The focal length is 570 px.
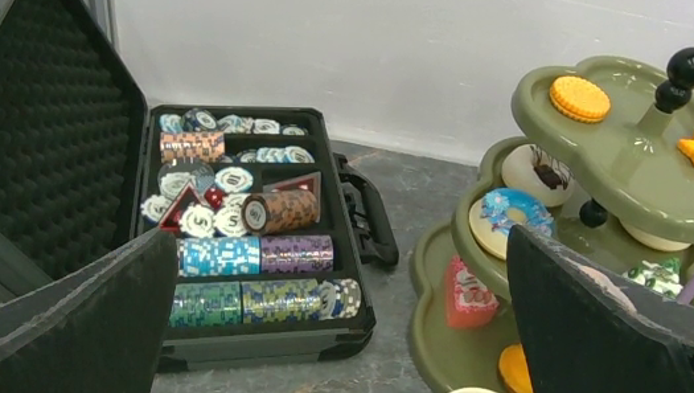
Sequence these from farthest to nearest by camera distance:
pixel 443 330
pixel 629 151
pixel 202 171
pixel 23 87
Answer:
1. pixel 202 171
2. pixel 443 330
3. pixel 23 87
4. pixel 629 151

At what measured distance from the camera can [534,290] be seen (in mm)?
127

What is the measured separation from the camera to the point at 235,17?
70.7 cm

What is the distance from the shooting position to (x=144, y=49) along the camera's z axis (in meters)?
0.75

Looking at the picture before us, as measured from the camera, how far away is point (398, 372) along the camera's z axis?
53.3 centimetres

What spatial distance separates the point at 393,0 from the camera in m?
0.67

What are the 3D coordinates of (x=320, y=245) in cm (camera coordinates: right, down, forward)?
(-2.5, 4.5, 53.9)

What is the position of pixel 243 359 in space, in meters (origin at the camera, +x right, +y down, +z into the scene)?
(-0.089, 0.140, 0.499)

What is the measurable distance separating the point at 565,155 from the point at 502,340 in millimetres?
243

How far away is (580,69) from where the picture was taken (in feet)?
1.53

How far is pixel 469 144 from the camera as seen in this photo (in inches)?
31.16

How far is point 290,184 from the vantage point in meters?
0.62

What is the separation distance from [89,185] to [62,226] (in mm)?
68

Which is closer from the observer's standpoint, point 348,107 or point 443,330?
point 443,330

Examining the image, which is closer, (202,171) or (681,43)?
(202,171)

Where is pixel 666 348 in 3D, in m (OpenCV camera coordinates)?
(0.042, 0.020, 0.076)

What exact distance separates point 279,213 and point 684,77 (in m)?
0.34

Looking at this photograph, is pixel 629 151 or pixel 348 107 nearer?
pixel 629 151

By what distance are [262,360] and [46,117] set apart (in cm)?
27.9

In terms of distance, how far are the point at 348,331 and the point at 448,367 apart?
110 mm

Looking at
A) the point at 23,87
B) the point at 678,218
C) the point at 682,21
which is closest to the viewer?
the point at 678,218

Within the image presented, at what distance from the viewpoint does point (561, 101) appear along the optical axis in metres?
0.44

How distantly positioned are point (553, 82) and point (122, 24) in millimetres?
549
